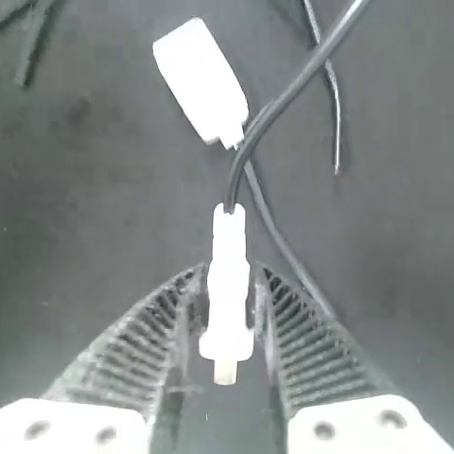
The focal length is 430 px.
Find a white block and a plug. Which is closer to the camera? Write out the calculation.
White block: pixel (199, 81), depth ≈ 21.2 cm
Plug: pixel (228, 236), depth ≈ 13.4 cm
Comparison: 13.4 < 21.2
Answer: plug
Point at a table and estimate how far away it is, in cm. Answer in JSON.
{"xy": [448, 284], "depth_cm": 24.3}
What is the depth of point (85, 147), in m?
0.23
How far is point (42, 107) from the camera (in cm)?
23.0
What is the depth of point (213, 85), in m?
0.21
